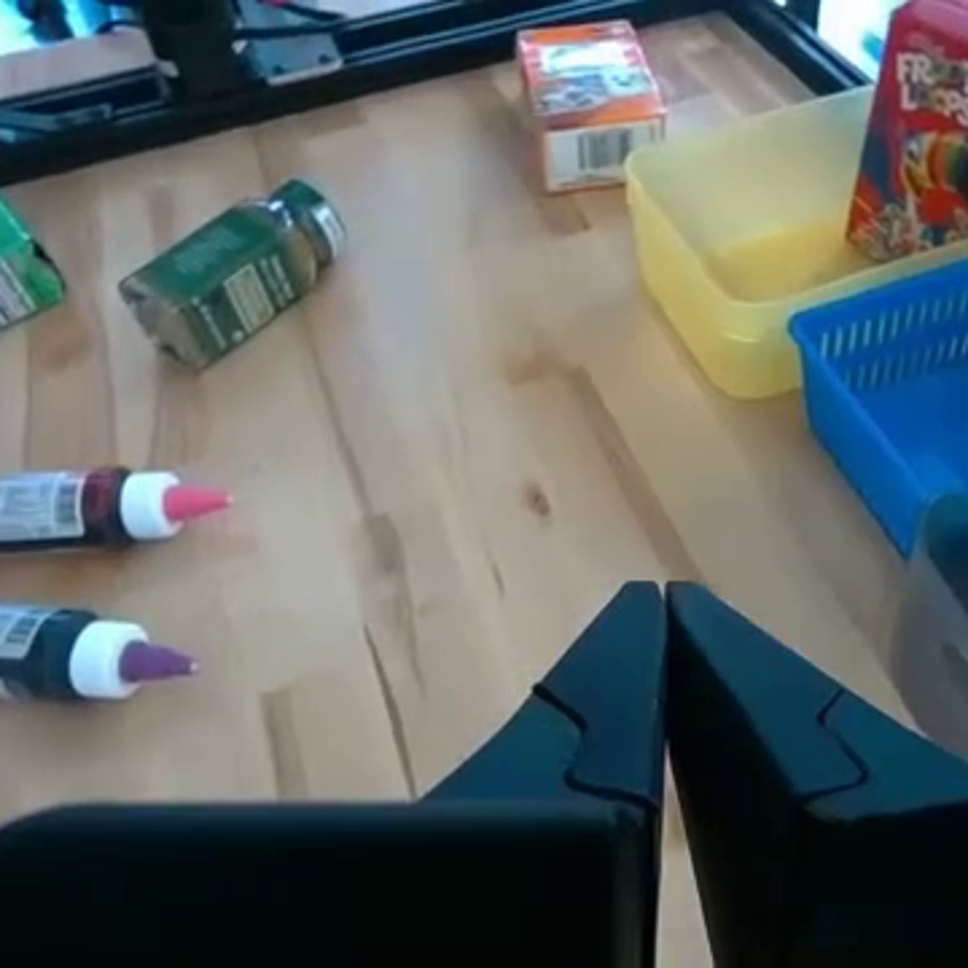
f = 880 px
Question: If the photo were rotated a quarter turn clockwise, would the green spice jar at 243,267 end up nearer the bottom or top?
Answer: Top

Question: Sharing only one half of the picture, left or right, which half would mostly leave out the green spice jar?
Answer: Right

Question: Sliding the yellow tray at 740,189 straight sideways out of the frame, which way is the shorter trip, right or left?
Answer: Right

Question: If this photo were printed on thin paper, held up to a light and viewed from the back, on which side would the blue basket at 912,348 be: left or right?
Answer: Left

